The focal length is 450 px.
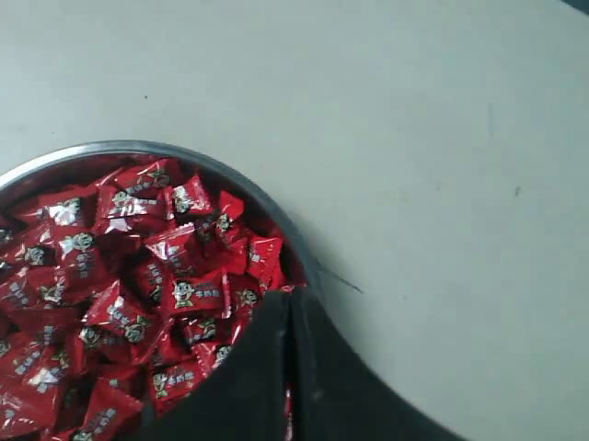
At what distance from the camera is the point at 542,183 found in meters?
0.34

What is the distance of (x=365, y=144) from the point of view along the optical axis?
0.33 meters

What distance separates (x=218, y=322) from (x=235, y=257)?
0.04 m

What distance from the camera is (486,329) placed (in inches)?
12.00

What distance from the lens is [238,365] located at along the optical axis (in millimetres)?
80

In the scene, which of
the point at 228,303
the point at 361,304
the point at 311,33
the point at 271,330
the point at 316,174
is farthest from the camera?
the point at 311,33

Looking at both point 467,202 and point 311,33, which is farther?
point 311,33

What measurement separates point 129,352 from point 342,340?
0.679ft

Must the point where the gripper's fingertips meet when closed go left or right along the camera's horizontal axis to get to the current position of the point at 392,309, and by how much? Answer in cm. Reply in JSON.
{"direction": "right", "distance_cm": 6.7}

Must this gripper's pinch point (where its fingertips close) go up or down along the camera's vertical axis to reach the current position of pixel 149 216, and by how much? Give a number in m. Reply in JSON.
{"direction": "up", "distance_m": 0.023}

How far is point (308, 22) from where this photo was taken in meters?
0.36

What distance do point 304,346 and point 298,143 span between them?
0.25 m

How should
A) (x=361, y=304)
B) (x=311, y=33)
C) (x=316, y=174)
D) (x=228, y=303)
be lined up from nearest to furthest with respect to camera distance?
1. (x=228, y=303)
2. (x=361, y=304)
3. (x=316, y=174)
4. (x=311, y=33)

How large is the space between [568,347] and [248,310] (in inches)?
8.52

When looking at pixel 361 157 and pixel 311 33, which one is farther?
pixel 311 33

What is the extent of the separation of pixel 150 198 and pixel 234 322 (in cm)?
9.2

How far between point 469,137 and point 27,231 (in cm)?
30.6

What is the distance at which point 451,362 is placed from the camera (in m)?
0.30

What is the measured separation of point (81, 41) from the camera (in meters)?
0.33

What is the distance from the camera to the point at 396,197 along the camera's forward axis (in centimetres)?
32.3

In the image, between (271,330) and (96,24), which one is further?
(96,24)

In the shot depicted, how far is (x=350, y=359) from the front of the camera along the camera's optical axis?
8.3 centimetres

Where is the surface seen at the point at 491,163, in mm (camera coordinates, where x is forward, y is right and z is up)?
(338, 147, 29)

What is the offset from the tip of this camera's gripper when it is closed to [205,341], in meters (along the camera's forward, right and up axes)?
(0.151, -0.051, -0.051)

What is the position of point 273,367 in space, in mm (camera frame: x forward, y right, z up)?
(80, -3, -29)

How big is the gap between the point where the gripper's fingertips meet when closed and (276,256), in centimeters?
15.6

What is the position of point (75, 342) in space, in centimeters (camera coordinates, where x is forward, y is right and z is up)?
(24.8, -11.8, -7.6)
